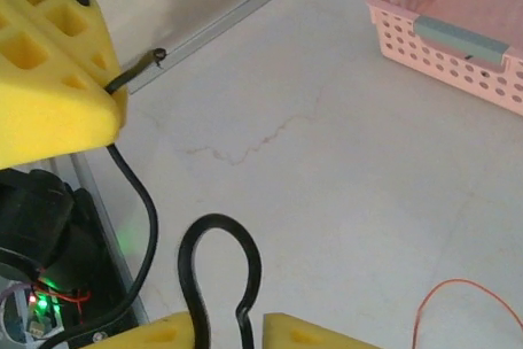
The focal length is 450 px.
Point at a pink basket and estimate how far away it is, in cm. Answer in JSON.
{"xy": [465, 10], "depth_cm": 47.7}
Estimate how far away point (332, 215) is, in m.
0.413
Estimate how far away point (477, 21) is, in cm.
46.3
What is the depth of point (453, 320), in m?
0.332
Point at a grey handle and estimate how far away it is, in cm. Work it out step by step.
Position in the image: (485, 48)
Edge pixels: (414, 22), (502, 55)
Size in the image = sqrt((502 - 414)^2 + (55 - 22)^2) = 94 px
True size: about 7.7 cm
Distance from the camera = focal length * true size / size in the image = 450 * 7.7 / 94 = 36.9 cm
